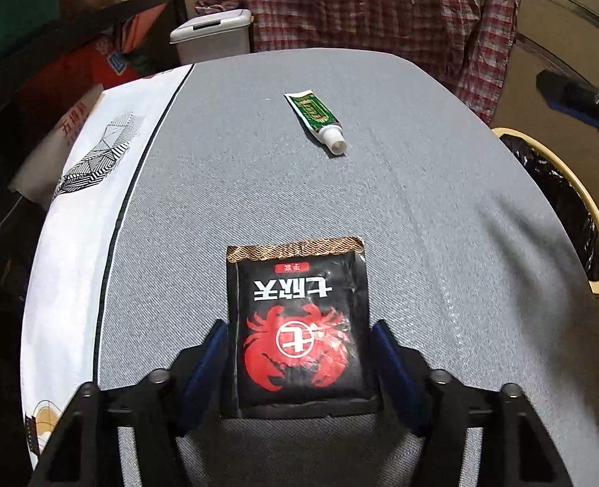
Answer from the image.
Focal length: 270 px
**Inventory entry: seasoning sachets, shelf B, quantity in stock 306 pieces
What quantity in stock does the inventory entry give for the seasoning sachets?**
306 pieces

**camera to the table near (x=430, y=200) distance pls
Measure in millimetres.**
167

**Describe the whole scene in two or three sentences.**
A grey surface with a white patterned strip along its left side holds a black packet printed with a red crab and, further away, a green tube with a white cap. Two dark gripper fingers reach in from the bottom, on either side of the packet. Around the surface are a red checked cloth, a pale lidded container and a bin with a black liner.

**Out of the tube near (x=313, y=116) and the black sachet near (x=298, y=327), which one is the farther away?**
tube

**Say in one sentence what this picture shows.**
A black sachet with a red crab on it lies between two dark gripper fingers on a grey cloth-covered surface, with a small green and white tube further back.

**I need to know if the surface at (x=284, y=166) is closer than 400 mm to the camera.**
Yes

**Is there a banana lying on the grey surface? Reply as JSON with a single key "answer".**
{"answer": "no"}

